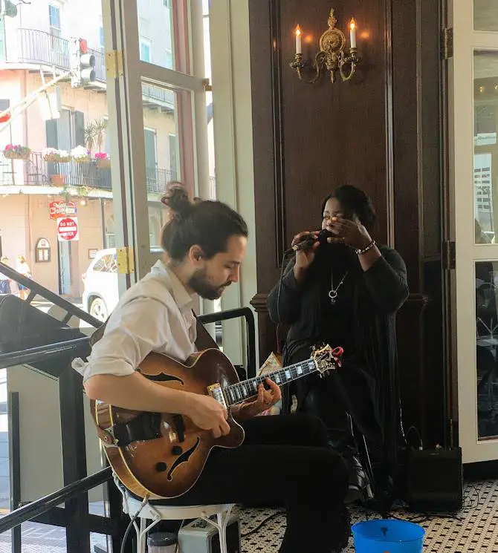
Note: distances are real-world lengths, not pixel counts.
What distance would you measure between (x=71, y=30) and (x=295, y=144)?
110 cm

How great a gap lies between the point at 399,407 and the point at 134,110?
5.32 ft

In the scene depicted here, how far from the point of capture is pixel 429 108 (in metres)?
3.00

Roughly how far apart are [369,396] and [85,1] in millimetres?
2027

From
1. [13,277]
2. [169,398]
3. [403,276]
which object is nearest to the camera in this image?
[169,398]

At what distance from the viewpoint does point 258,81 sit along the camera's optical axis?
3139mm

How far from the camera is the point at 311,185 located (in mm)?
3076

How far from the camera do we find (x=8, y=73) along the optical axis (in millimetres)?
3057

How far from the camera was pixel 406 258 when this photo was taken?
2.96m

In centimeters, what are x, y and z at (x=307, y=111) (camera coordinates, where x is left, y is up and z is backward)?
(-26, 73, -306)

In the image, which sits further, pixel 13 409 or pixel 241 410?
pixel 13 409

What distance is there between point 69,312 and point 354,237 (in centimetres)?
102

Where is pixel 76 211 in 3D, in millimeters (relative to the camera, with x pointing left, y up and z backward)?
(791, 301, -3158)

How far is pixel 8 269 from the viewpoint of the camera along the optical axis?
183 centimetres

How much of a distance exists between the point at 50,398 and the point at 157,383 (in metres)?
1.74

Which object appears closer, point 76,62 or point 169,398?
point 169,398

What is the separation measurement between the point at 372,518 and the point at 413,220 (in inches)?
48.6

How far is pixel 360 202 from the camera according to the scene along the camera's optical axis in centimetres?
264

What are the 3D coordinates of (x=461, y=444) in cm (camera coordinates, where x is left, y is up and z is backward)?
(-95, -76, -308)

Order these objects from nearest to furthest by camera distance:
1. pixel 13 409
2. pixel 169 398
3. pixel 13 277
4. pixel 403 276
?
pixel 169 398 → pixel 13 277 → pixel 403 276 → pixel 13 409

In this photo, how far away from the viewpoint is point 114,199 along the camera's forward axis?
9.45 feet

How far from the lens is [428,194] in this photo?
3.03 meters

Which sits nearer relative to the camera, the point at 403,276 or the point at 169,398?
the point at 169,398
